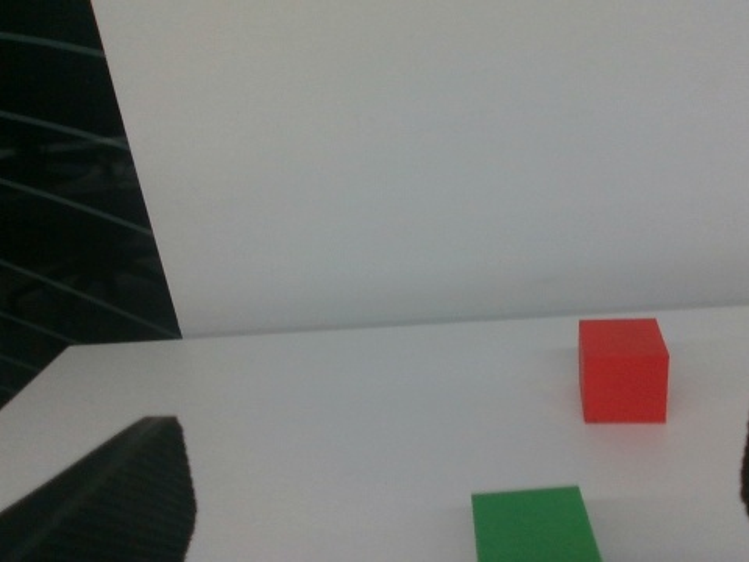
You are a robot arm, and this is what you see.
end effector lateral offset to the green cube: Right: 3.6 centimetres
TCP to the green cube along tool axis: 14.2 centimetres
wrist frame vert delta from the gripper's centerline to the green cube: Down: 13.8 centimetres
